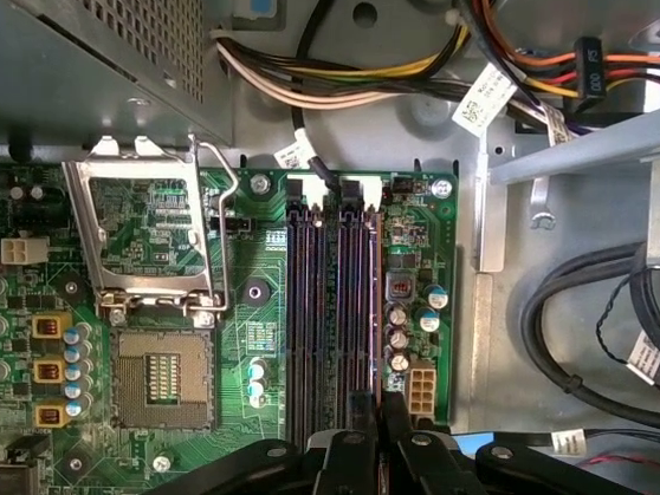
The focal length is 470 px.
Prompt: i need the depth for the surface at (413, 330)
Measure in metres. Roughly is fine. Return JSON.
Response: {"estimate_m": 0.19}

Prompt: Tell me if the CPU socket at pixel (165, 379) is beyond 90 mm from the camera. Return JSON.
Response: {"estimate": true}

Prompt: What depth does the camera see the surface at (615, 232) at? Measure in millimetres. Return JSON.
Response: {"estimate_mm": 197}

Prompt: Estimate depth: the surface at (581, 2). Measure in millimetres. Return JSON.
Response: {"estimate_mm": 138}

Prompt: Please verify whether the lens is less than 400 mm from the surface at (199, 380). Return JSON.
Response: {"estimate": true}

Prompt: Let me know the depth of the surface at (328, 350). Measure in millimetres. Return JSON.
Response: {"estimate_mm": 186}

